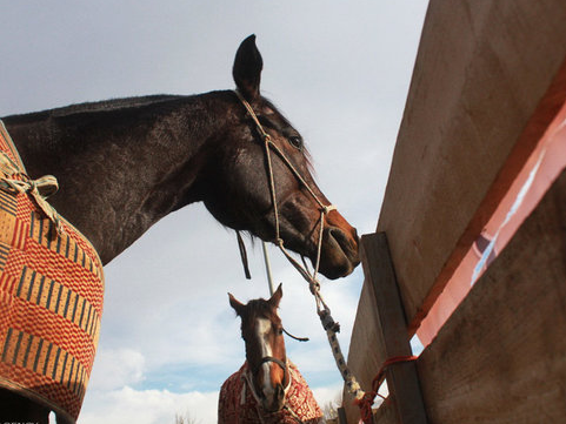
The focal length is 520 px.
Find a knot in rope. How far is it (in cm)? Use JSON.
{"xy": [35, 194], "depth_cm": 143.8}
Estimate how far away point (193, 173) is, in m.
2.028
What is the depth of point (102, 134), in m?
1.819
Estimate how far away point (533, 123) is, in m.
0.777
